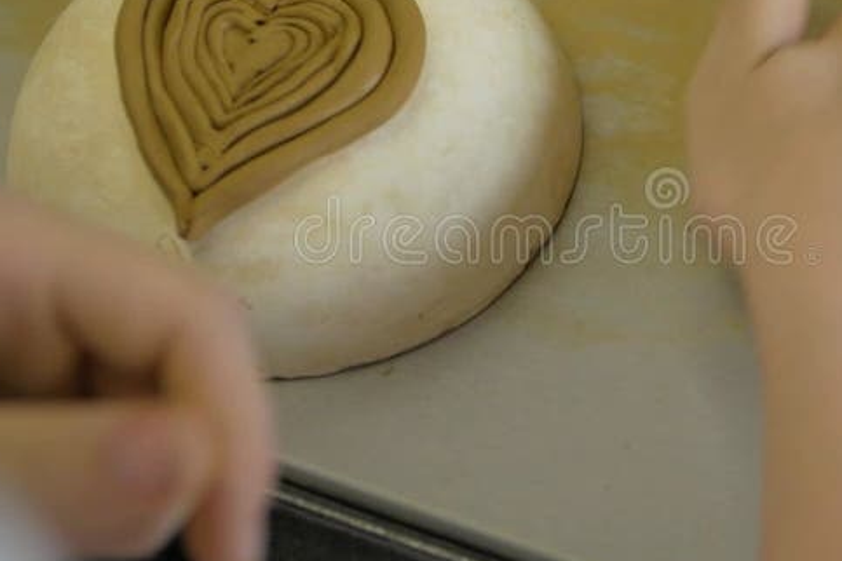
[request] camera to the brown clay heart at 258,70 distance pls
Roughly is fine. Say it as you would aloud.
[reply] Forty-one centimetres
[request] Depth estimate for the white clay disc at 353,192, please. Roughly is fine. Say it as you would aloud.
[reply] Forty centimetres
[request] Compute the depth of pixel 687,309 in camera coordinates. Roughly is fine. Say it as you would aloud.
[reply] Forty-four centimetres
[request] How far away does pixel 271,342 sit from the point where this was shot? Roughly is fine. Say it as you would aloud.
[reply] Forty-two centimetres
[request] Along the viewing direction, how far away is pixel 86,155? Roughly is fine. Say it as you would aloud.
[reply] Forty-one centimetres
